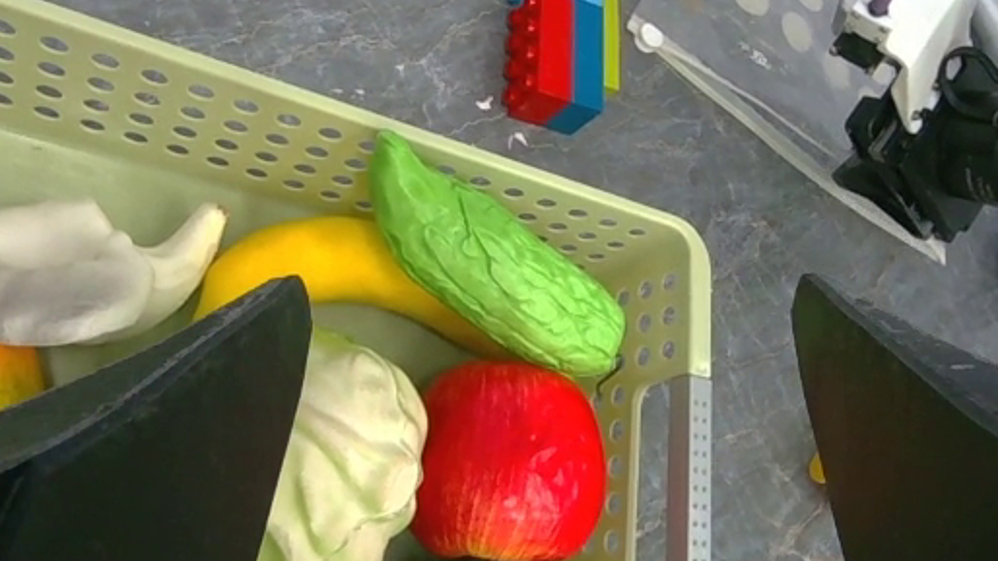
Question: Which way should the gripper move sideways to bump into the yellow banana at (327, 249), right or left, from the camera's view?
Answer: left

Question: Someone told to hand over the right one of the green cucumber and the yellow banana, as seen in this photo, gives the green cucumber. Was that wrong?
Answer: no

